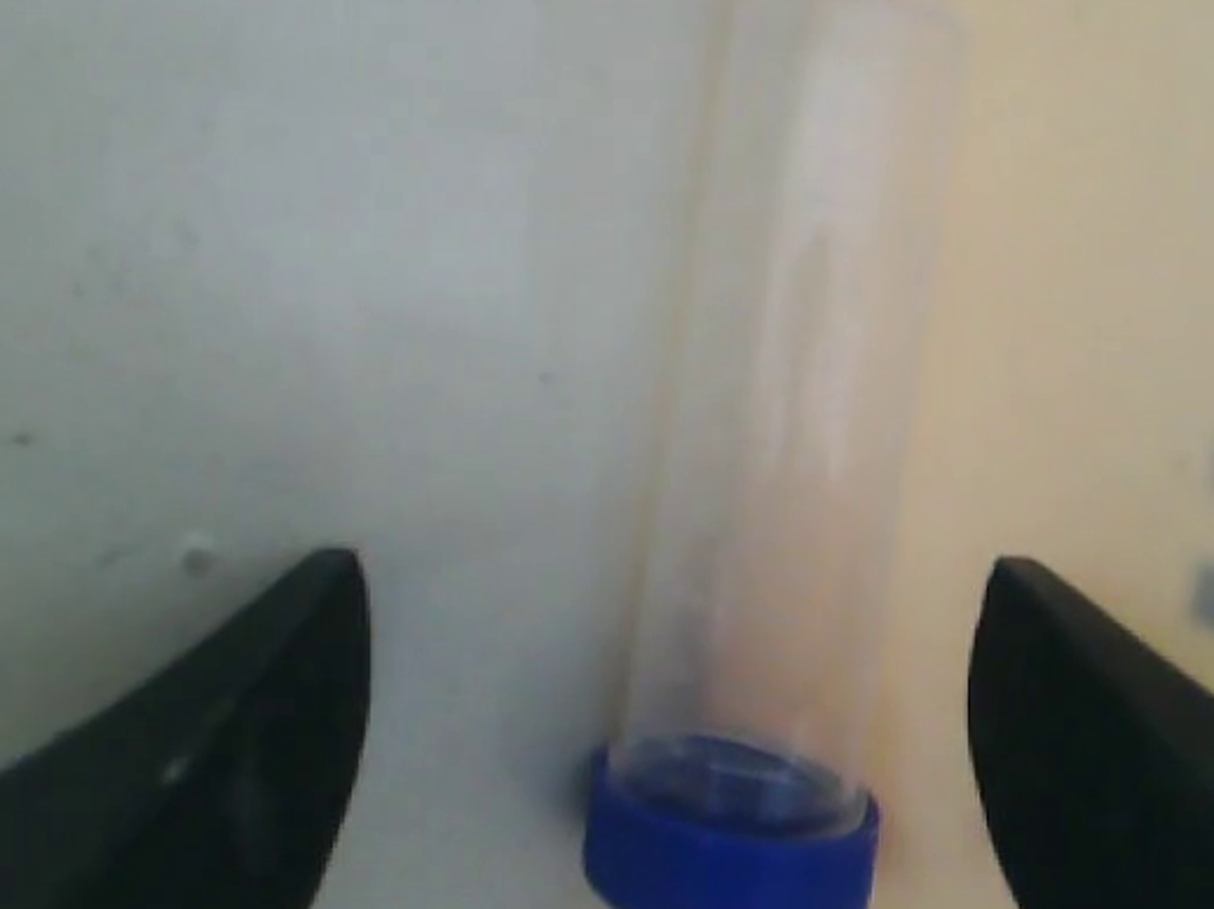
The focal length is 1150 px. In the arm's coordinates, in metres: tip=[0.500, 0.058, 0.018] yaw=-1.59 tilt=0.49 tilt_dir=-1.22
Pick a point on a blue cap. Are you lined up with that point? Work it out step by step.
Blue cap: pixel (734, 863)
Where the gripper would land: (616, 580)
Gap right in the image ≈ 0.000 m
Gap up in the image ≈ -0.019 m
Image right, in the arm's axes = (cos(yaw), sin(yaw)) = (cos(-1.59), sin(-1.59)) = (-0.019, -1.000)
Image up, in the arm's axes = (-sin(yaw), cos(yaw)) = (1.000, -0.019)
Move = gap right · image right + gap up · image up = 0.000 · (-0.019, -1.000) + (-0.019) · (1.000, -0.019) = (-0.019, 0.000) m
New position = tip + move = (0.500, 0.058) + (-0.019, 0.000) = (0.481, 0.058) m
Distance to move = √((-0.019)² + 0.000²) = 0.019 m
Lined up (within 0.02 m)? 0.019 < 0.02, so yes
